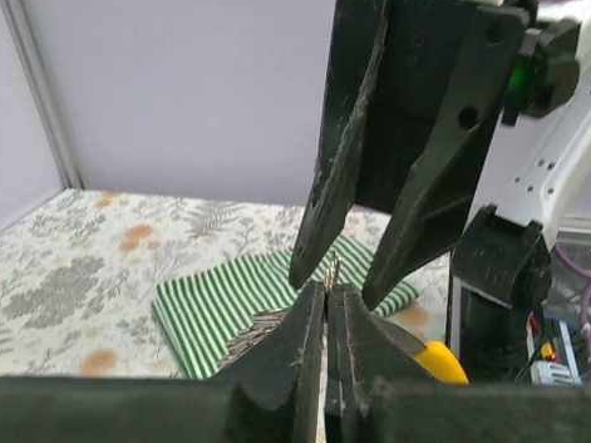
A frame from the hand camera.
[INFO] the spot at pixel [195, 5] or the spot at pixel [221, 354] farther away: the spot at pixel [195, 5]
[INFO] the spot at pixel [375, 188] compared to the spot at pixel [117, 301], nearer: the spot at pixel [375, 188]
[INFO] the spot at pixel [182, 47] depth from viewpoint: 0.801 m
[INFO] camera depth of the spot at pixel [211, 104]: 0.837 m
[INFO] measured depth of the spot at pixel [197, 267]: 0.689 m
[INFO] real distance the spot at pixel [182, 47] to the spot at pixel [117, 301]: 0.417 m
